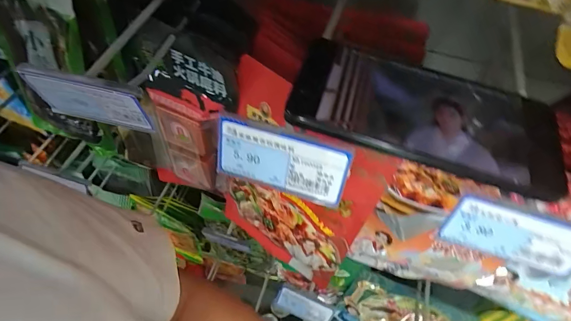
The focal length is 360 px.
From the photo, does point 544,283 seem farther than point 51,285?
Yes

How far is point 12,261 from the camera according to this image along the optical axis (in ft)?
0.600

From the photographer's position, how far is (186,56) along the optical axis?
1.094 feet

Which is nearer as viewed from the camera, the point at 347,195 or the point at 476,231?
the point at 476,231

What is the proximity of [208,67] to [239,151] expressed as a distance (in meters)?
0.143

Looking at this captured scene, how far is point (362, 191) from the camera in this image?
0.976 ft

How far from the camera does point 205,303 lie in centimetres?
35.9

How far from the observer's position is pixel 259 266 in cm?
77.6

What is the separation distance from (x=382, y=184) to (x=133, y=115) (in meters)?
0.192

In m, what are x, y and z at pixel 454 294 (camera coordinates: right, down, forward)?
(0.260, 0.206, 0.551)

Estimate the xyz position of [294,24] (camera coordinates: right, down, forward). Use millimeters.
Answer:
(9, -131, 342)

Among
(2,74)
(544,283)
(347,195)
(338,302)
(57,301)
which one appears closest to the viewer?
(57,301)

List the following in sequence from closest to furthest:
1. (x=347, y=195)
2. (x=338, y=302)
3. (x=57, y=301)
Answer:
(x=57, y=301) → (x=347, y=195) → (x=338, y=302)

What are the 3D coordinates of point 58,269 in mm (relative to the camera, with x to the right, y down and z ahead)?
(-129, 62, 203)

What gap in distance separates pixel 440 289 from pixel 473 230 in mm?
398

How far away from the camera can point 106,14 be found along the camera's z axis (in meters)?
0.379

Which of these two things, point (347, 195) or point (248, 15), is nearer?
point (347, 195)

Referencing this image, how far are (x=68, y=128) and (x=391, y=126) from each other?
0.396m

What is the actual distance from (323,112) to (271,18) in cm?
17.3

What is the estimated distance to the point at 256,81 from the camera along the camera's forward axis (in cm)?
32.3

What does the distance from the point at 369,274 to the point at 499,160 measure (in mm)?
421

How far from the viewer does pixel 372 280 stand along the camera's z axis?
592mm

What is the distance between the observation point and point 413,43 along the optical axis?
0.358 meters
